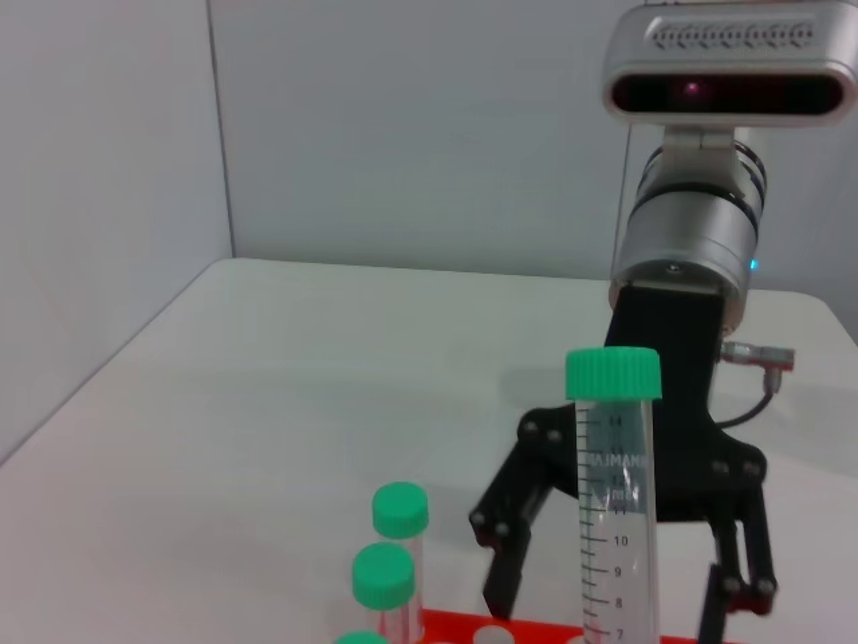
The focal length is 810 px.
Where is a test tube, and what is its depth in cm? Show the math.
Location: (382, 569)
Endpoints: (354, 593), (413, 593)
Size in the image = 413 - 354 = 59 px
Real size: about 1.9 cm
Depth = focal length * real size / size in the image = 810 * 1.9 / 59 = 26.1 cm
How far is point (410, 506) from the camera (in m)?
0.297
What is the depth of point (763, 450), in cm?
53.1
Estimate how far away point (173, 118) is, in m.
0.685
